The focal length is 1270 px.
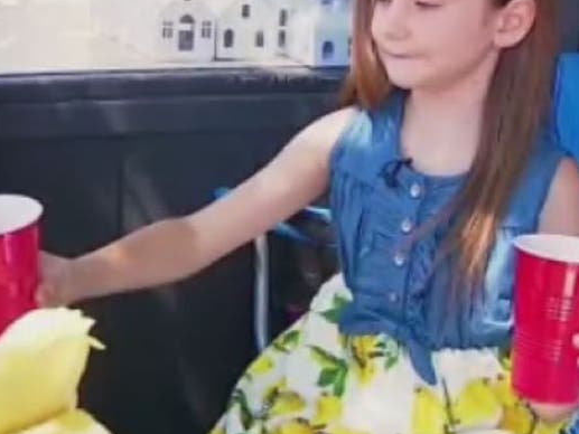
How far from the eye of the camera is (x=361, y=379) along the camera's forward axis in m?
1.51

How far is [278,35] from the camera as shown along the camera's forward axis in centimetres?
213

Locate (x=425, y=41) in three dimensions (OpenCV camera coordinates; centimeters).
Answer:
(15, -19, 143)

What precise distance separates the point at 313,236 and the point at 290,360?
230mm

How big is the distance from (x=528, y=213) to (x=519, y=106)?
0.12 m

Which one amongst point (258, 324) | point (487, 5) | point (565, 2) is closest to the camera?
point (487, 5)

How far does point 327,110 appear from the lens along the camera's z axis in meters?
2.09

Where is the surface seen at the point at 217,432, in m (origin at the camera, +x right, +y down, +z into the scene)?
(-0.09, 0.27, 1.59)

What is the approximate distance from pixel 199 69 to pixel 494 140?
680mm

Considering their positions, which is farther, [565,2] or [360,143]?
[565,2]

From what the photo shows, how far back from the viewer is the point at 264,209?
63.4 inches

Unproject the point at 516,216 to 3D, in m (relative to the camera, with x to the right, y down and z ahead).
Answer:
(0.26, 0.00, 1.47)

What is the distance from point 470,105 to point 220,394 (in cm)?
90

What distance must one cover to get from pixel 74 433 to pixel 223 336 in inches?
55.0

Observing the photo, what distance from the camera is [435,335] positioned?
1.50m

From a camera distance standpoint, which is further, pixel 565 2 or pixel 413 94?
pixel 565 2

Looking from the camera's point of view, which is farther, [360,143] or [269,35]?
[269,35]

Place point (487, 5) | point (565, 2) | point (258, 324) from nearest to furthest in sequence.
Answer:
point (487, 5)
point (258, 324)
point (565, 2)

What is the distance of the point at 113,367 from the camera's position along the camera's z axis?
85.3 inches

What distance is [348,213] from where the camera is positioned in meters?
1.56

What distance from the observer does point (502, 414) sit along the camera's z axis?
4.77 feet

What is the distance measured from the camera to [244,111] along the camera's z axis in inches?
80.3

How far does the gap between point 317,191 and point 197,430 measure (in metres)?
0.76
